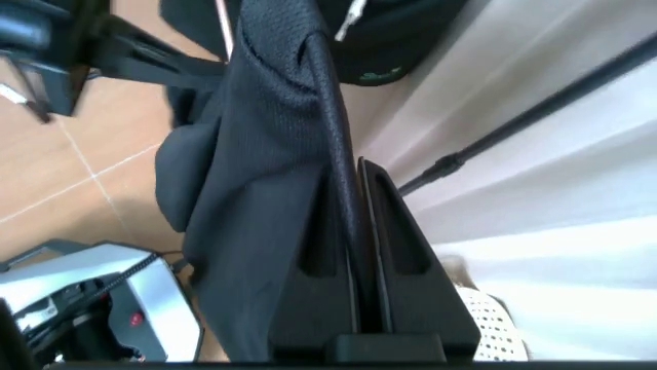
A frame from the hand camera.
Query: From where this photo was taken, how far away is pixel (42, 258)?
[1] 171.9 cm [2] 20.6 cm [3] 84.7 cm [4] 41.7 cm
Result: [3] 84.7 cm
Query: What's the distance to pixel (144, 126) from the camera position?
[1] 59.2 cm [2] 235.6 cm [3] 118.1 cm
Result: [3] 118.1 cm
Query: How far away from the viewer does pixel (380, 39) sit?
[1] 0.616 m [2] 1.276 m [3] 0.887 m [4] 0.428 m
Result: [1] 0.616 m
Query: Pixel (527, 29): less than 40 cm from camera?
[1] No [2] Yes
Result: [1] No
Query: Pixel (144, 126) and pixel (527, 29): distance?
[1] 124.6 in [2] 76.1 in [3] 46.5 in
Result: [3] 46.5 in
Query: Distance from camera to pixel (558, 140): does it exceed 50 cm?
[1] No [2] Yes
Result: [2] Yes
